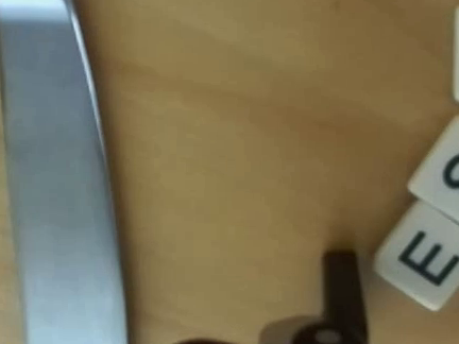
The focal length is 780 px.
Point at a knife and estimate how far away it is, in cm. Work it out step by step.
Position in the image: (52, 124)
Edge pixels: (5, 139), (100, 128)
Size in the image = √((100 − 5)² + (139 − 128)²) = 96 px
True size ≈ 1.9 cm
Depth = focal length × true size / size in the image = 780 × 1.9 / 96 = 15.4 cm
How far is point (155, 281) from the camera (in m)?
0.167
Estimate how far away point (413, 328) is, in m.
0.172
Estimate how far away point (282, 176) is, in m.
0.160
